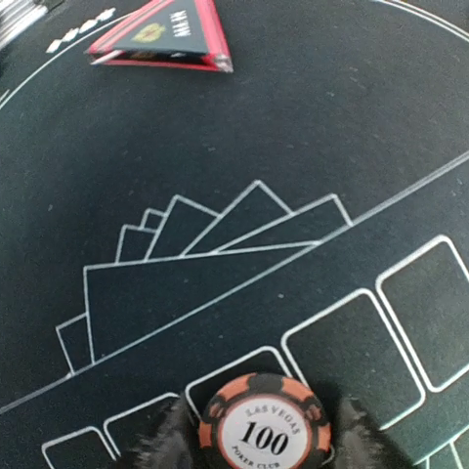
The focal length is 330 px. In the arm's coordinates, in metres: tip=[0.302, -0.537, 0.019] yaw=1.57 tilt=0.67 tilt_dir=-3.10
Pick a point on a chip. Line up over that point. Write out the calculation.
Chip: pixel (265, 420)
Spot straight below the gripper: (263, 414)
Offset right in the image ≈ 0.001 m
Offset up in the image ≈ 0.001 m
Image right, in the arm's axes = (cos(yaw), sin(yaw)) = (cos(1.57), sin(1.57)) = (0.001, 1.000)
Image up, in the arm's axes = (-sin(yaw), cos(yaw)) = (-1.000, 0.001)
Move = offset right · image right + offset up · image up = 0.001 · (0.001, 1.000) + 0.001 · (-1.000, 0.001) = (-0.001, 0.001) m
New position = tip + move = (0.302, -0.537) + (-0.001, 0.001) = (0.301, -0.536) m
Length of the move = √((-0.001)² + 0.001²) = 0.001 m
Already lined up (within 0.02 m)? 0.001 < 0.02, so yes
